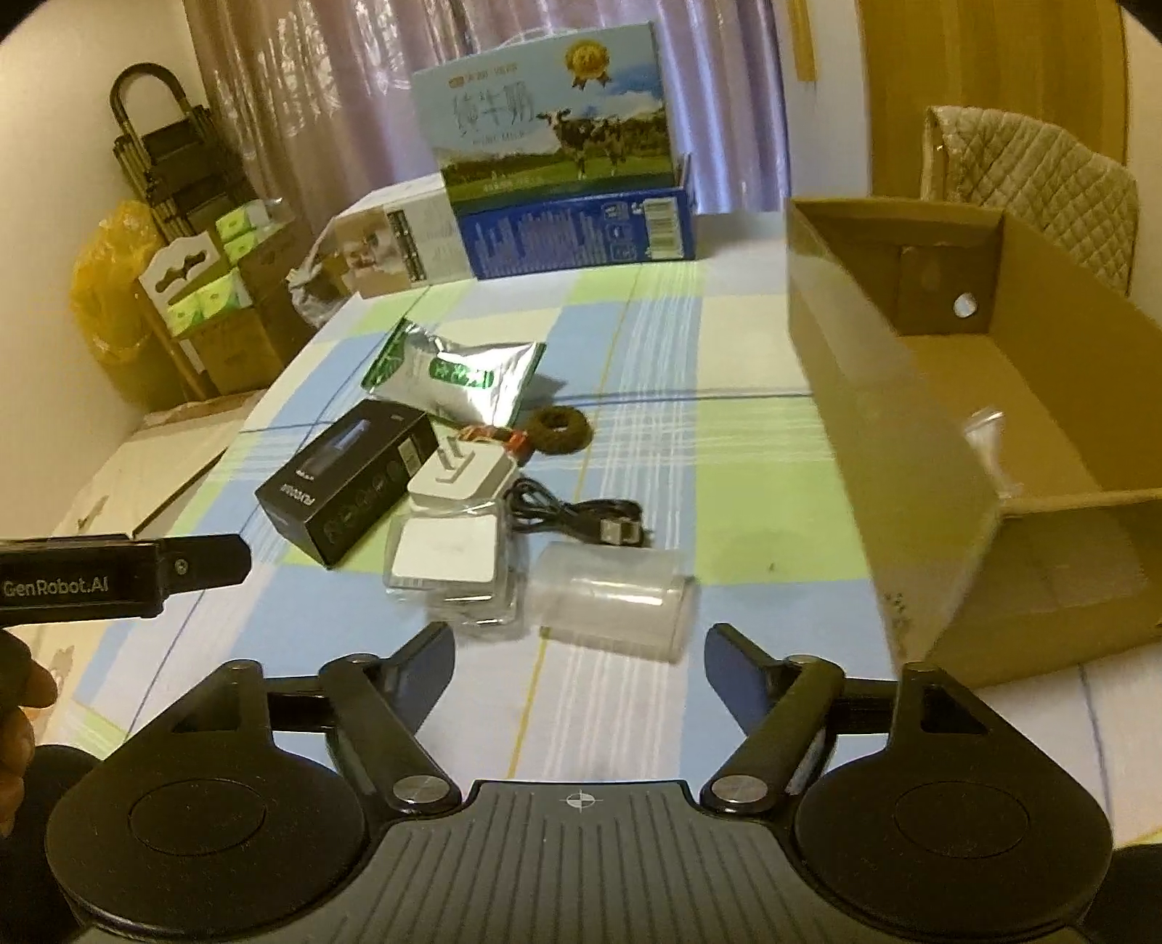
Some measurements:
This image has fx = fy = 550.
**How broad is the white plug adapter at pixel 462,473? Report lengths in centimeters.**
6.7 cm

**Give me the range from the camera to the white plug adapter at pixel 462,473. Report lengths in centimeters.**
34.5 cm

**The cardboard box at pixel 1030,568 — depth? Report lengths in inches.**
5.3 in

